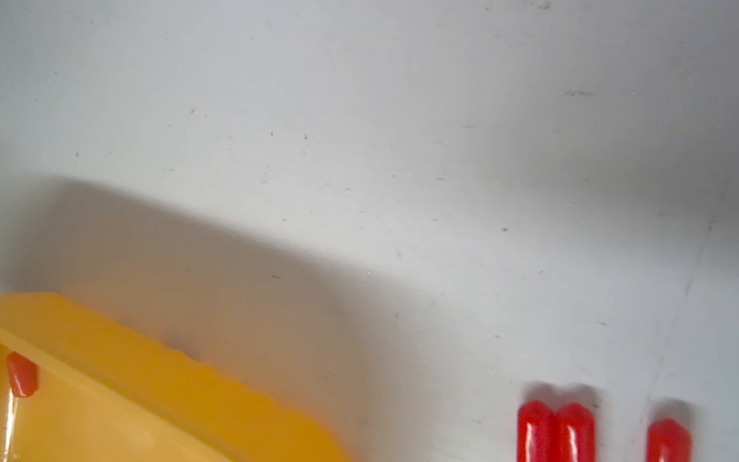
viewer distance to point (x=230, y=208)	21.8 centimetres
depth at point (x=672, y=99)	16.0 centimetres
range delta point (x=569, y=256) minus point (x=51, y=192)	-8.8 centimetres
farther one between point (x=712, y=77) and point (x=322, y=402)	Point (x=322, y=402)
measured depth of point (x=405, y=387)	19.2 centimetres
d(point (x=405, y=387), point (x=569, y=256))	7.5 centimetres
